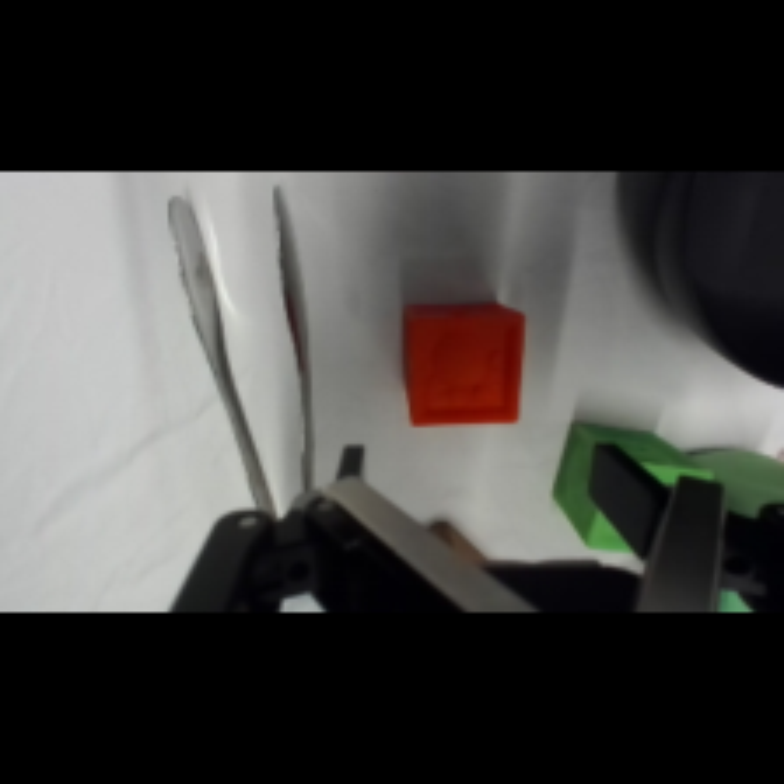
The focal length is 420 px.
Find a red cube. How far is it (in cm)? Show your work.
Position in the image: (463, 365)
Edges: (404, 364), (519, 364)
Apparent size = 519 - 404 = 115 px
Actual size ≈ 5.8 cm
Distance from the camera = focal length · actual size / apparent size = 420 · 5.8 / 115 = 21.2 cm
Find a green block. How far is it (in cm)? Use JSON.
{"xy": [579, 484], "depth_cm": 25.6}
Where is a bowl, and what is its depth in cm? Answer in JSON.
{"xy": [708, 253], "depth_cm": 24.2}
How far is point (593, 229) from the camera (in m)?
0.238
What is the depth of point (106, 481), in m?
0.277
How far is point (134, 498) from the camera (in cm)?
28.1
